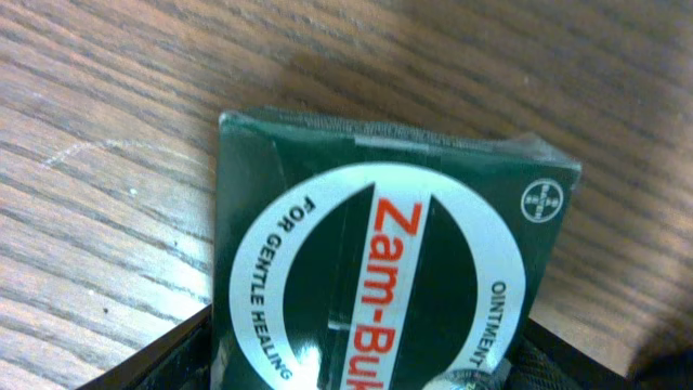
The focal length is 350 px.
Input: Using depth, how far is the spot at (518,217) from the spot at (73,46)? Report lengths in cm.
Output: roughly 10.2 centimetres
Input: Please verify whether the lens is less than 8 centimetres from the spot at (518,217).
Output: yes
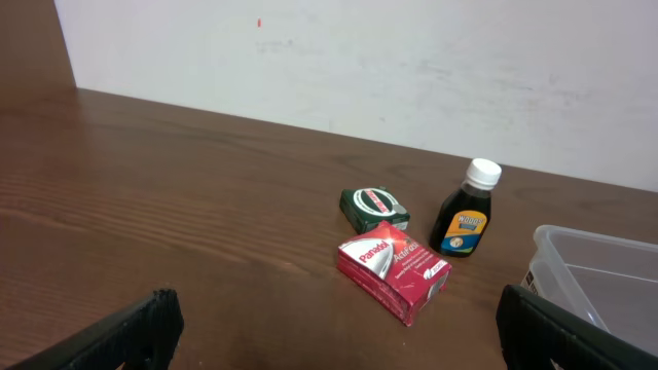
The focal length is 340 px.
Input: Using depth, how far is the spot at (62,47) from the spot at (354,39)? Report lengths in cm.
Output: roughly 52.1 centimetres
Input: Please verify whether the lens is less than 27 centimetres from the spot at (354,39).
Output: no
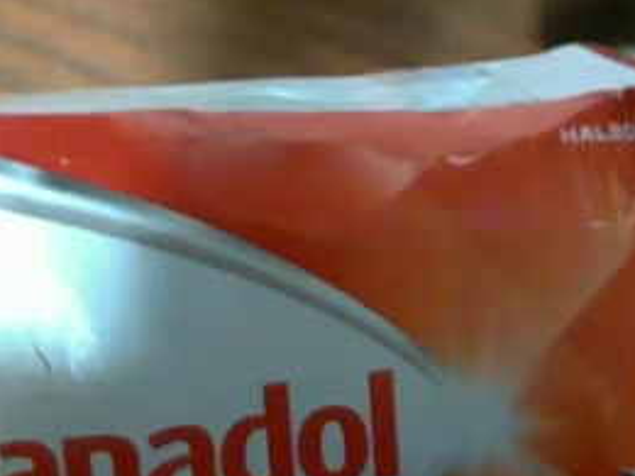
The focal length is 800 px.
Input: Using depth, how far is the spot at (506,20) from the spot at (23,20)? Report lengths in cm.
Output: roughly 13.5 centimetres
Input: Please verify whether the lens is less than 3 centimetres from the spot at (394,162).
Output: no
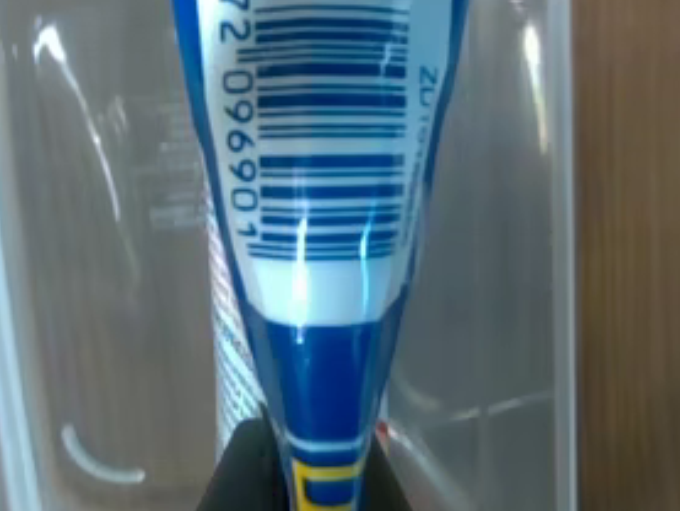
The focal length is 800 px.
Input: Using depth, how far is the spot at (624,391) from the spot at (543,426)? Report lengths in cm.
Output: roughly 4.1 centimetres
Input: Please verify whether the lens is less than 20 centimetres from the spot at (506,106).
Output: no
